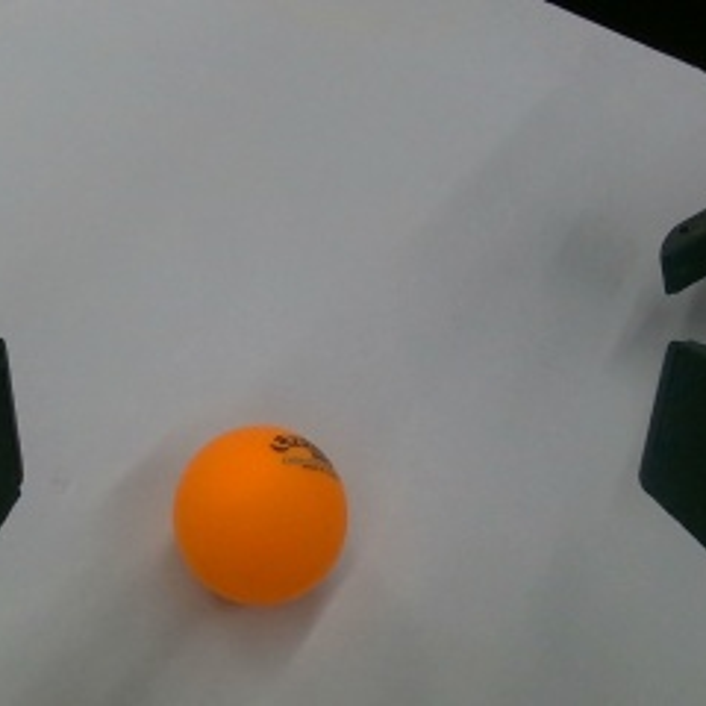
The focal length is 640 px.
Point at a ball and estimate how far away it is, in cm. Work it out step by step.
Location: (263, 516)
Edges: (261, 425), (261, 604)
Apparent size = 604 − 425 = 179 px
Real size ≈ 3.9 cm
Depth = focal length × real size / apparent size = 640 × 3.9 / 179 = 13.9 cm
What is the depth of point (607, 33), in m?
0.370
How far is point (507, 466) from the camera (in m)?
0.191
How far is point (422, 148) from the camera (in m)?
0.276
